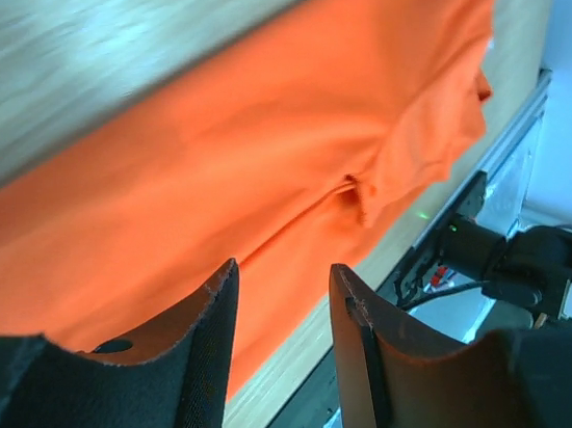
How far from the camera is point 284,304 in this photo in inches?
11.77

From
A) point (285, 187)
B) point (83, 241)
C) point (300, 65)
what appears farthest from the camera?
point (285, 187)

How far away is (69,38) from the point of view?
143 millimetres

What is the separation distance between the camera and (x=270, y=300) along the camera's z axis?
285mm

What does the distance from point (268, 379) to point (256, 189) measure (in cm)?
19.1

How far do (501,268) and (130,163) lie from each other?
398mm

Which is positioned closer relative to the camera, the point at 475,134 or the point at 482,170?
the point at 475,134

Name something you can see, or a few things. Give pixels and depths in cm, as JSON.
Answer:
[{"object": "table", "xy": [86, 26], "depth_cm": 14.6}]

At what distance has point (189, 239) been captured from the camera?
21.0 centimetres

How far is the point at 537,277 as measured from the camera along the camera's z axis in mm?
400

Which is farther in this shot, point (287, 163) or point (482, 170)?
point (482, 170)

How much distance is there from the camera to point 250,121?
20.6cm

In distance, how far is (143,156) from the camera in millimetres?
175

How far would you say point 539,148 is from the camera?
26.72 inches

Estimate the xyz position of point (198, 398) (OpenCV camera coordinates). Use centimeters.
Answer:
(-1.6, 3.4, 7.5)

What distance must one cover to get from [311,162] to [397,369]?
7.65 inches

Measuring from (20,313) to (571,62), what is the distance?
2.230 ft

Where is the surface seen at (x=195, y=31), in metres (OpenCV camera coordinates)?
(-0.039, -0.078, 0.175)
